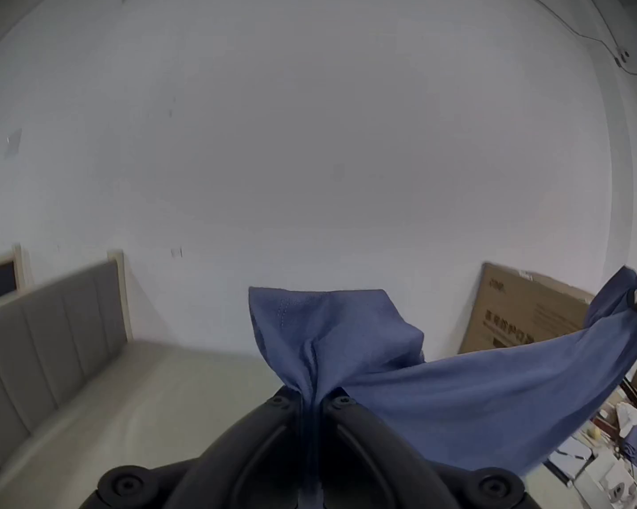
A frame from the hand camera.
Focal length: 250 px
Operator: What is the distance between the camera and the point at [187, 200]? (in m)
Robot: 0.817
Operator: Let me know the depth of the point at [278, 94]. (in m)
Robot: 0.781
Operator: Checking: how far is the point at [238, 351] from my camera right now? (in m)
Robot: 0.919
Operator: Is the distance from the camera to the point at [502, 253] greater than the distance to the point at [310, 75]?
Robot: Yep.
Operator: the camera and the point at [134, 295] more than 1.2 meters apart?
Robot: Nope.
